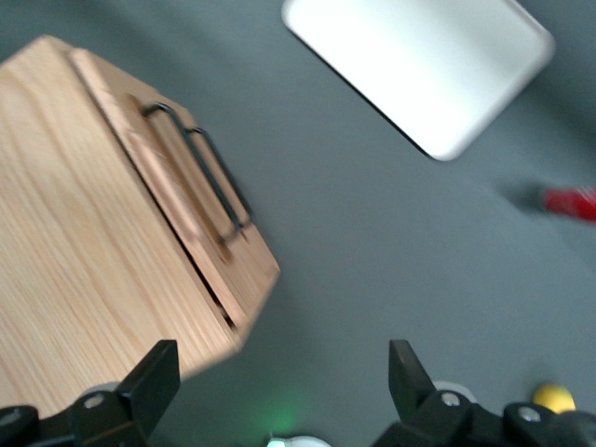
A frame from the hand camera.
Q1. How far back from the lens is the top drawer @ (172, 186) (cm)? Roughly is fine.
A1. 32cm

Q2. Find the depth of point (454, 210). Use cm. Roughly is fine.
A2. 64cm

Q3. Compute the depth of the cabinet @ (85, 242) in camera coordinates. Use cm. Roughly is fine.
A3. 32cm

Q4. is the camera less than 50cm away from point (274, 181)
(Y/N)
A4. N

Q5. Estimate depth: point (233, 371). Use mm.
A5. 704mm

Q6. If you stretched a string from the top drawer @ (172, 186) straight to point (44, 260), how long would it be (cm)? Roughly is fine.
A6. 14cm

